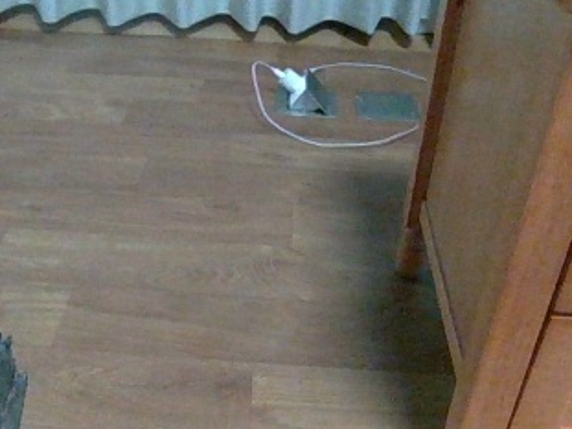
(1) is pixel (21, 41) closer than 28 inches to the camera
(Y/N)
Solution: N.
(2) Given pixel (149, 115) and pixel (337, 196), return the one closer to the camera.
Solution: Pixel (337, 196).
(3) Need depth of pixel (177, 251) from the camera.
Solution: Approx. 41.5 inches.
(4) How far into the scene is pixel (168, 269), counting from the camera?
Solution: Approx. 40.0 inches.
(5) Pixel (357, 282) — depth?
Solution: Approx. 40.2 inches.
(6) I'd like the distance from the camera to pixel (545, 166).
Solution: Approx. 18.7 inches.
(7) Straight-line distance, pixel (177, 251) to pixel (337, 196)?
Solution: Approx. 11.8 inches.
